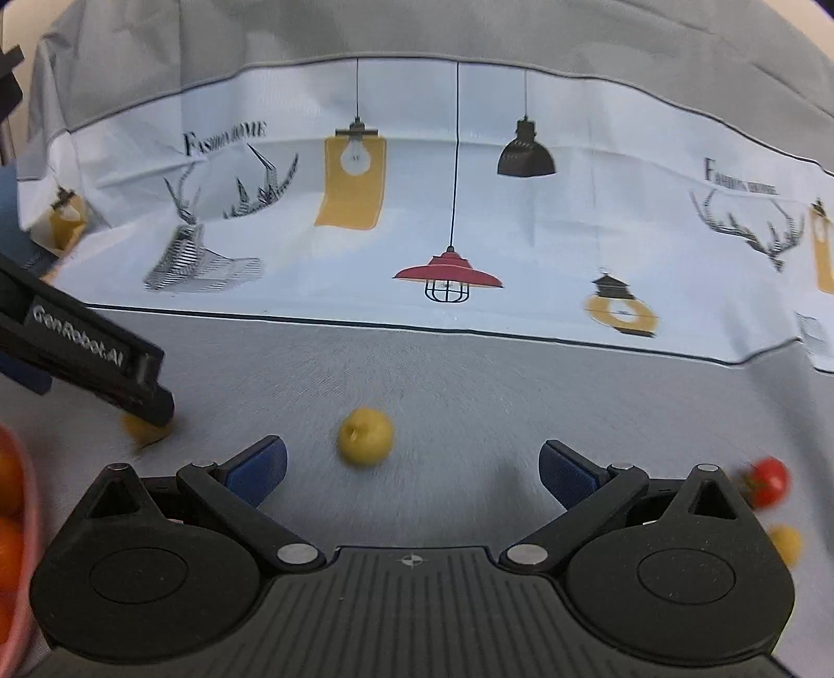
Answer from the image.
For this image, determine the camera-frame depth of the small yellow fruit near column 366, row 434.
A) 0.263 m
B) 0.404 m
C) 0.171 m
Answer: C
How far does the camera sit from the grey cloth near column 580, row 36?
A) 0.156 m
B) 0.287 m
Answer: B
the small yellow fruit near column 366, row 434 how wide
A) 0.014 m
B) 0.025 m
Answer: B
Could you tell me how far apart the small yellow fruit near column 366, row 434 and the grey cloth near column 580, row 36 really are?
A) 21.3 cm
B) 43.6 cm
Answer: B
